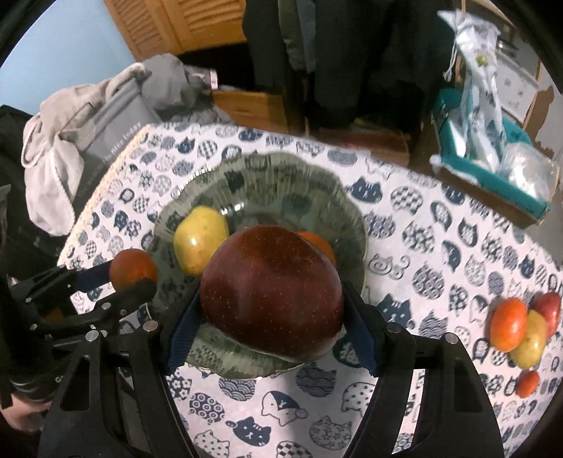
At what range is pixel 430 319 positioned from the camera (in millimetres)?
163

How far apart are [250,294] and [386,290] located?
0.543 feet

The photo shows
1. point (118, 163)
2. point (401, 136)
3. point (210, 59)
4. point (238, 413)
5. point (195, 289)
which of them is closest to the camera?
point (195, 289)

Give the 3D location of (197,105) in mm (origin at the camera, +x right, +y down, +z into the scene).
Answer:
(-288, -469, 705)

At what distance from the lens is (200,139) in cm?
34.6

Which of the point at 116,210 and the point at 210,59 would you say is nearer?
the point at 116,210

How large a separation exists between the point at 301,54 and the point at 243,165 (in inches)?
12.73

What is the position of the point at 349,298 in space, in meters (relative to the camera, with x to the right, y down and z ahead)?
(0.036, 0.033, 0.094)

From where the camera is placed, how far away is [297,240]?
9.3 centimetres

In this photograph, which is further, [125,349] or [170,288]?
[170,288]

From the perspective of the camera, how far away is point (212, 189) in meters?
0.302

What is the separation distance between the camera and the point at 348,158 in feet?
0.863

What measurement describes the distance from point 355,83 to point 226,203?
37.0 cm

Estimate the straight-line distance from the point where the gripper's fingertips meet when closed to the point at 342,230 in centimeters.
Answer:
11.6

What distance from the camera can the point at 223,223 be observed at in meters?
0.240

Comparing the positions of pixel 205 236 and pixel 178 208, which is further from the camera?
pixel 178 208

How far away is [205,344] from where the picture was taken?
0.707ft

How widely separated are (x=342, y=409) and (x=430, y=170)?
1.473 ft

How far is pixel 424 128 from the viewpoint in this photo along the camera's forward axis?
0.411 m

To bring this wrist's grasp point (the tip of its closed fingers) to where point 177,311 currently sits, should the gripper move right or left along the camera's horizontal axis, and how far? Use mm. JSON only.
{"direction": "left", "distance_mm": 42}

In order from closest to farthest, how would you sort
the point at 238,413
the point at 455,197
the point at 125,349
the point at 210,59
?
1. the point at 125,349
2. the point at 238,413
3. the point at 455,197
4. the point at 210,59

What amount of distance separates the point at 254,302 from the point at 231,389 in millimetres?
181

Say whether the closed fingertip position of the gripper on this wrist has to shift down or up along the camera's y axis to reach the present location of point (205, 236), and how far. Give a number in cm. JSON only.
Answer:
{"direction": "up", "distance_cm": 2.8}

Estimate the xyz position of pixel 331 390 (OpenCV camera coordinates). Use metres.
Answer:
(0.056, 0.152, 0.156)

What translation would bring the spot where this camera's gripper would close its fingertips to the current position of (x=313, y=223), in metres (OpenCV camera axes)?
(0.047, -0.042, 0.120)

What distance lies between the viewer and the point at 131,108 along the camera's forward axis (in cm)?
37.5

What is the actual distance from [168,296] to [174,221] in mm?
101
